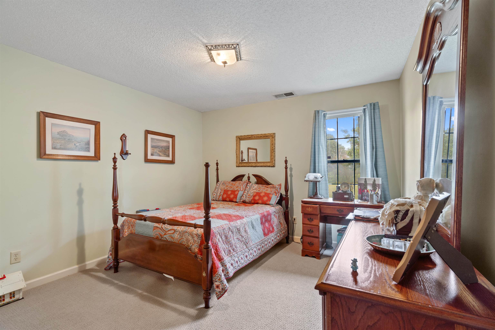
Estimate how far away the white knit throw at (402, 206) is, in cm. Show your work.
Edge pixels: (383, 207), (422, 217)
Physical size ≈ 19.7 cm
Size in pixels = √((422 - 383)² + (217 - 207)²) = 40 px
Focal length ≈ 230 px
Distance from the camera = focal length × physical size / size in pixels = 230 × 19.7 / 40 = 113.3 cm
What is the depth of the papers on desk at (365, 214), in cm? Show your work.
Edge pixels: (353, 212), (380, 215)
Physical size ≈ 21.1 cm
Size in pixels = √((380 - 353)² + (215 - 212)²) = 27 px
Distance from the camera = focal length × physical size / size in pixels = 230 × 21.1 / 27 = 179.7 cm
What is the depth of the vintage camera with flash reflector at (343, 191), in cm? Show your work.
Edge pixels: (332, 193), (352, 193)
Physical size ≈ 29.5 cm
Size in pixels = 352 - 332 = 20 px
Distance from the camera = focal length × physical size / size in pixels = 230 × 29.5 / 20 = 339.2 cm
